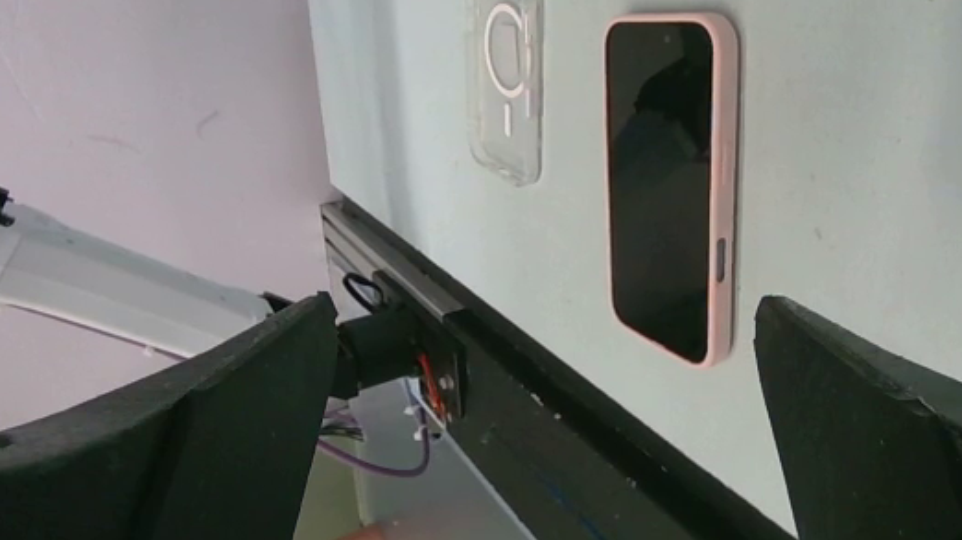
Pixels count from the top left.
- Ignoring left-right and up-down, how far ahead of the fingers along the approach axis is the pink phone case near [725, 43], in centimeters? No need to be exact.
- The along-axis distance from the fingertips to the pink phone case works out to 14 centimetres.
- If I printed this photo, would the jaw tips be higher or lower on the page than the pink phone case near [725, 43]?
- In the photo, the jaw tips appear lower than the pink phone case near [725, 43].
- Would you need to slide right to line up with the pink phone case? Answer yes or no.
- yes
